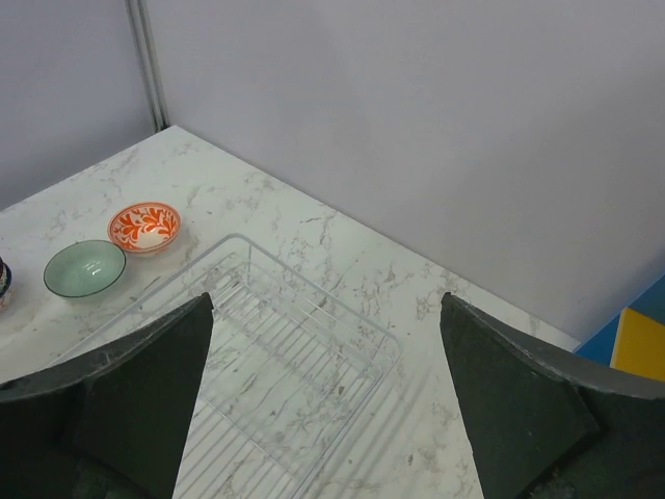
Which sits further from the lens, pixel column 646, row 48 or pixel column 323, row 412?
pixel column 323, row 412
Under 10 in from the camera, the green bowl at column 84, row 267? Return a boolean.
false
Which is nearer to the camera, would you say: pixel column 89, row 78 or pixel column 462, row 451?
pixel column 462, row 451
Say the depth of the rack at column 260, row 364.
approx. 23.6 in
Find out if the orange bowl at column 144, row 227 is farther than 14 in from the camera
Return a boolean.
true
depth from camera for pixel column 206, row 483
approx. 19.2 in
